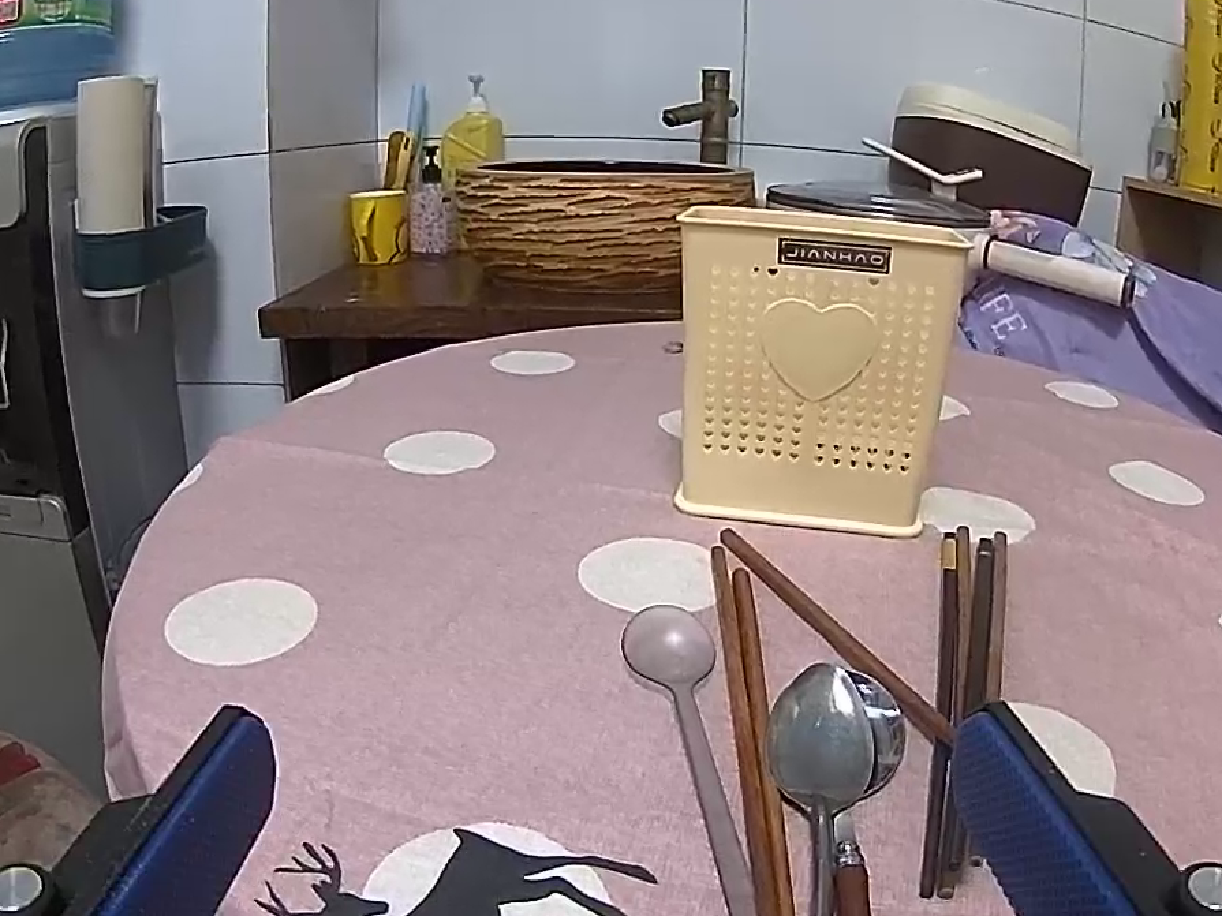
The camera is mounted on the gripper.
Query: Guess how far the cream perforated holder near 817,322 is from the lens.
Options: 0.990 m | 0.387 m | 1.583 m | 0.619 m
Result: 0.387 m
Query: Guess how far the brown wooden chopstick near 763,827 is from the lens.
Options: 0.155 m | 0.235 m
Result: 0.235 m
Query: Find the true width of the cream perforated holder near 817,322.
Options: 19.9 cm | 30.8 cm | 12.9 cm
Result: 12.9 cm
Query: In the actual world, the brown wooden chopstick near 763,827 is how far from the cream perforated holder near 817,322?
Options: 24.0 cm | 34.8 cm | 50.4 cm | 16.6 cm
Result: 24.0 cm
